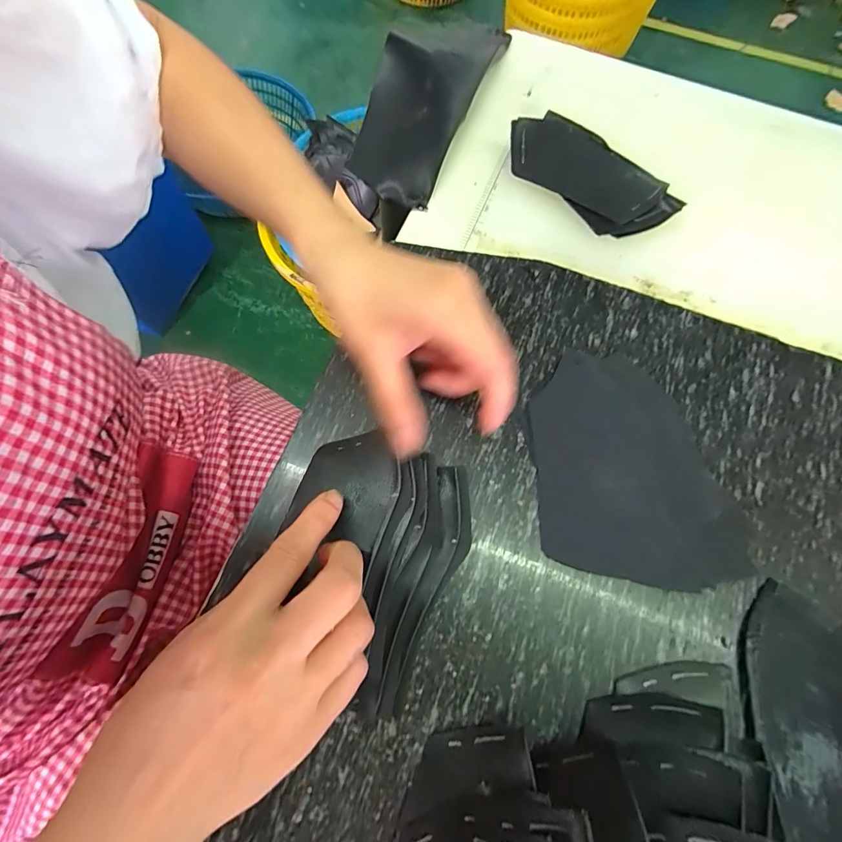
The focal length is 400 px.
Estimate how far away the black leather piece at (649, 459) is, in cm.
24.7
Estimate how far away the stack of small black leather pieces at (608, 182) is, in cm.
31.8
